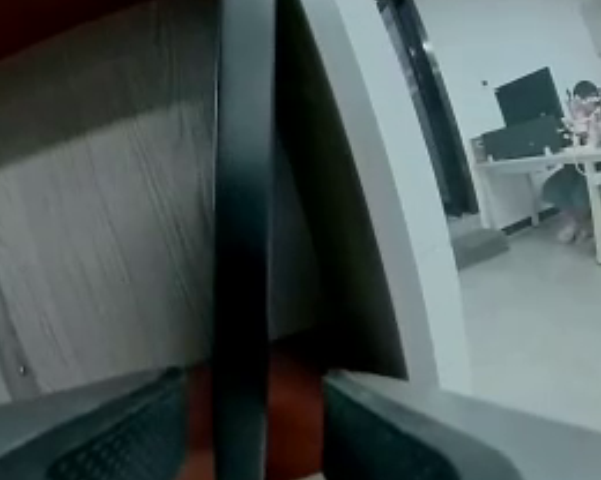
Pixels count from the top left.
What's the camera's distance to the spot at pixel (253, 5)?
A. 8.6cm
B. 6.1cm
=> A
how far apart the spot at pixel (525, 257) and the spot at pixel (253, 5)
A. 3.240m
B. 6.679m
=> A
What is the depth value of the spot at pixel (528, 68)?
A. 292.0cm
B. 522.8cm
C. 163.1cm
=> A
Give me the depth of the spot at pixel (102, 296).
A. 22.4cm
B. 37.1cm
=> A
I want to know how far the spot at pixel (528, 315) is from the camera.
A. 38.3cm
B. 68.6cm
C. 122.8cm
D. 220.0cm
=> D
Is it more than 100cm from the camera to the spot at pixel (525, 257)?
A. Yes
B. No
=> A
